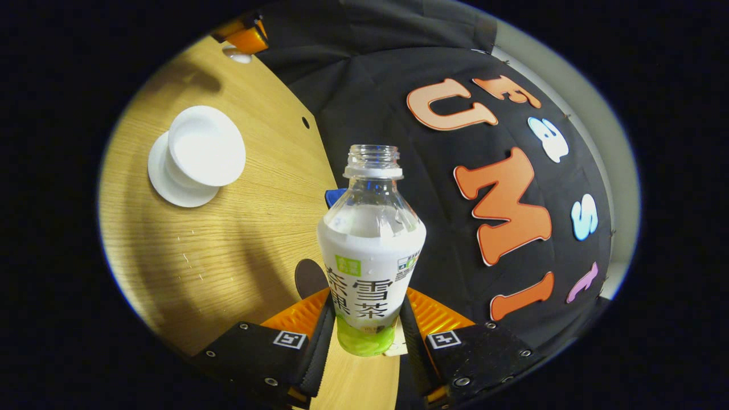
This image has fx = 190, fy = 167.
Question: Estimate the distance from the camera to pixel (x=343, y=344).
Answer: around 126 mm

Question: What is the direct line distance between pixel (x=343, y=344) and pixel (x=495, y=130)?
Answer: around 768 mm

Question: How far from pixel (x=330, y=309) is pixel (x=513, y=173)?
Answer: around 661 mm

